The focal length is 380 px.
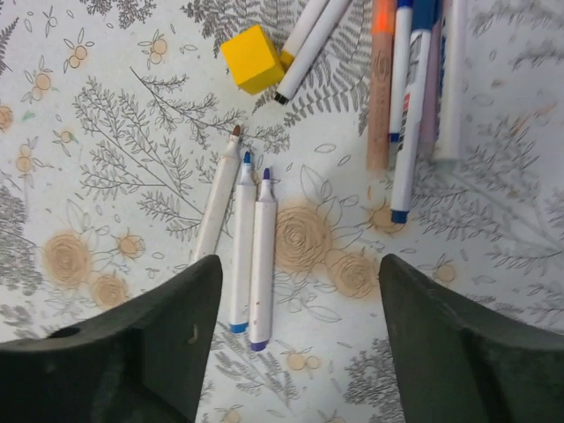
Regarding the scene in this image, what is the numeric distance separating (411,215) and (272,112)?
0.339ft

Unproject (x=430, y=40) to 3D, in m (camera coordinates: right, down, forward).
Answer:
(0.078, -0.090, 0.196)

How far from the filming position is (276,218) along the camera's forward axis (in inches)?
9.37

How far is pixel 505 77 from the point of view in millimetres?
199

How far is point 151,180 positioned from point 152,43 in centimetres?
8.9

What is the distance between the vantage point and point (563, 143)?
19.3 centimetres

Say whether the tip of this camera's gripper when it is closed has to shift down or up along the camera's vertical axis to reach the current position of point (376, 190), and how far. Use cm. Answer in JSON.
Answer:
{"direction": "up", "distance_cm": 3.2}

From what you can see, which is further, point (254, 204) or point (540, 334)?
point (254, 204)

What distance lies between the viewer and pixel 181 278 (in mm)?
116

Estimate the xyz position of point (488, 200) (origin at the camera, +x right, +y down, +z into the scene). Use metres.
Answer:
(0.114, -0.006, 0.204)

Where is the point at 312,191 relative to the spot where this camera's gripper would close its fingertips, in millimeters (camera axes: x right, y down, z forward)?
(12, -32, 82)

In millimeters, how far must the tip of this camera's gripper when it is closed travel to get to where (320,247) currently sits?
84

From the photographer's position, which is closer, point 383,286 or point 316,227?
point 383,286

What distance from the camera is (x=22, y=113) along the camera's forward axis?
285 millimetres

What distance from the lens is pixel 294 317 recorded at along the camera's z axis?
23.8 cm

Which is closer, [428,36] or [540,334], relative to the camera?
[540,334]

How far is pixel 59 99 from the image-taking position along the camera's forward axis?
0.904ft

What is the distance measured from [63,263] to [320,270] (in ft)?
0.619

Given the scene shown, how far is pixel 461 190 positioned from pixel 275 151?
0.111 meters

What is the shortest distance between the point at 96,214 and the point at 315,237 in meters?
0.156

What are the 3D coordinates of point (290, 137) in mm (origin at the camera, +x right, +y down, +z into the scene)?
(5, -45, 233)

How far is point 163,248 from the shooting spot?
10.22 inches

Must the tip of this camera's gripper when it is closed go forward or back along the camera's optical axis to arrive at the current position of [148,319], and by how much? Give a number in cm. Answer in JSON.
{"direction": "back", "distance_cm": 6.4}

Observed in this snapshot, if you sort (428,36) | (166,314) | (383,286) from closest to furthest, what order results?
(166,314)
(383,286)
(428,36)

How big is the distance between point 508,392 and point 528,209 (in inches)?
7.01

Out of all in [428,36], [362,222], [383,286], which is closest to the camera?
[383,286]

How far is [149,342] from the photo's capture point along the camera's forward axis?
0.081 m
